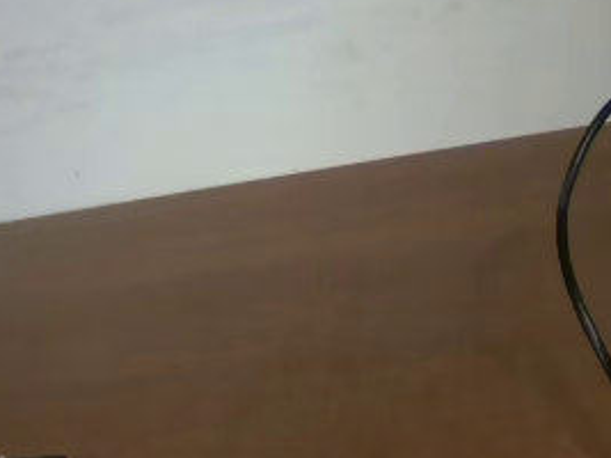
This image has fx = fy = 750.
Query: Is the distance from the camera to the point at (227, 168) greater than the distance to the point at (566, 21)?
A) Yes B) No
Result: A
Query: please estimate depth for the point at (374, 26)
A) 0.347 meters B) 0.584 meters
Result: B
Query: Give the 3D distance separating the point at (374, 26) and the point at (408, 227).
A) 1.245 meters B) 0.332 meters C) 0.172 meters D) 0.643 meters
Result: C
Query: Tell me the distance between the camera and the point at (408, 227).
A) 0.261 meters B) 0.522 meters
Result: B
Query: What's the camera depth reading for the point at (42, 310)?
A) 0.312 meters B) 0.561 meters C) 0.173 meters D) 0.096 meters
Result: B
Query: Camera distance of the point at (383, 106)?
A) 1.181 meters B) 0.615 meters C) 2.267 meters D) 0.321 meters
Result: B
Query: What is the depth value of the point at (593, 19)?
A) 0.840 meters B) 0.549 meters
Result: B
